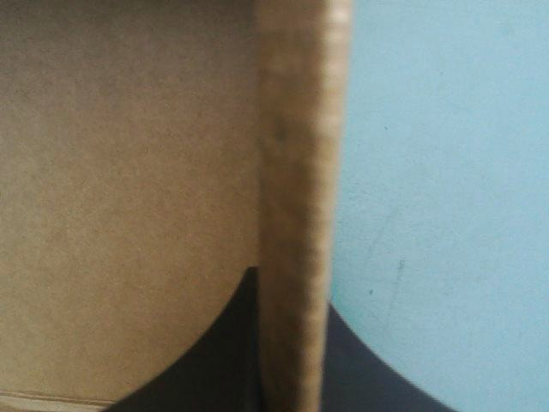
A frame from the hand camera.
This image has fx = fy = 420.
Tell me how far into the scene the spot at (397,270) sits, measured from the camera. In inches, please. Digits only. 15.9
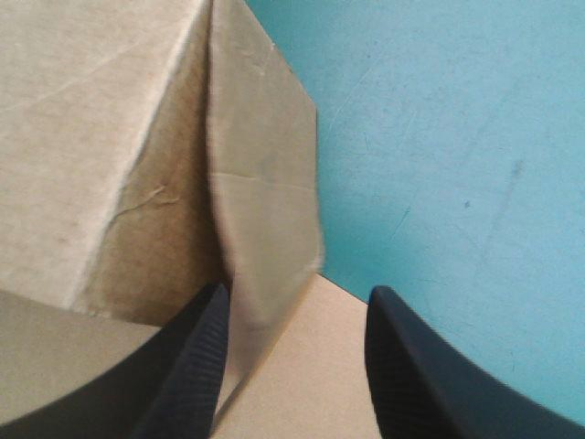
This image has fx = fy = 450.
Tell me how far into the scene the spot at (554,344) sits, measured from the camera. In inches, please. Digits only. 10.9
